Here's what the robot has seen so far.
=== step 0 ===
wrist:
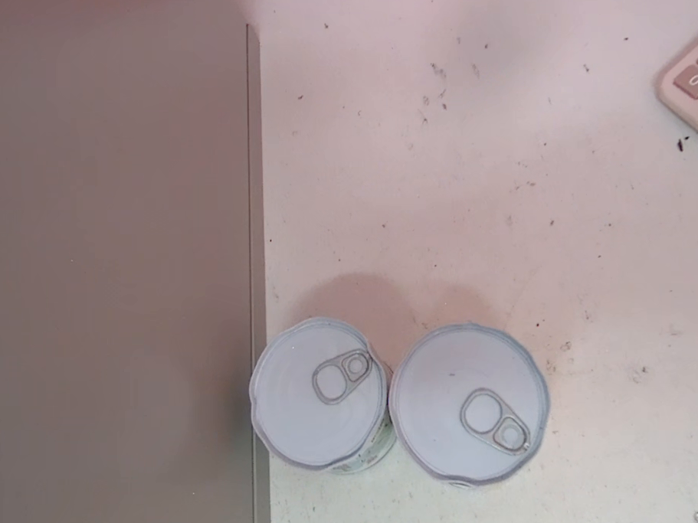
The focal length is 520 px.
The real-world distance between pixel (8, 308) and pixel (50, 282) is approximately 0.020 m.
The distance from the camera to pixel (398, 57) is 0.412 m.
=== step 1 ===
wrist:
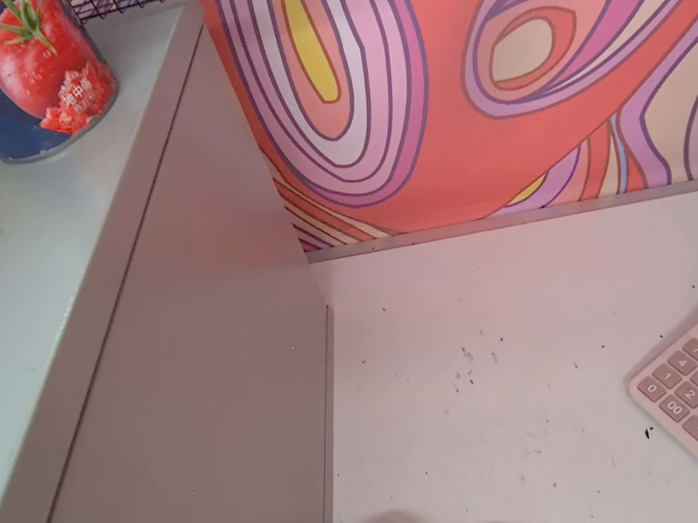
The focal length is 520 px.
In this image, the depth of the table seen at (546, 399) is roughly 0.478 m.
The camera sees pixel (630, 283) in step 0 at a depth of 0.309 m.
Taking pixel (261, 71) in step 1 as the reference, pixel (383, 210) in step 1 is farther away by 0.115 m.
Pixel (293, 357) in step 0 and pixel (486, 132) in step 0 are 0.205 m apart.
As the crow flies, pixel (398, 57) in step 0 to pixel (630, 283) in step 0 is 0.229 m.
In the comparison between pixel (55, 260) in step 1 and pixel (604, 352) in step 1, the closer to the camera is pixel (55, 260) in step 1.
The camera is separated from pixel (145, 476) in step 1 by 0.202 m.
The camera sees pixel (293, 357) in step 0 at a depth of 0.275 m.
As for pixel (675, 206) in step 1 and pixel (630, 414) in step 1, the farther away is pixel (675, 206) in step 1.
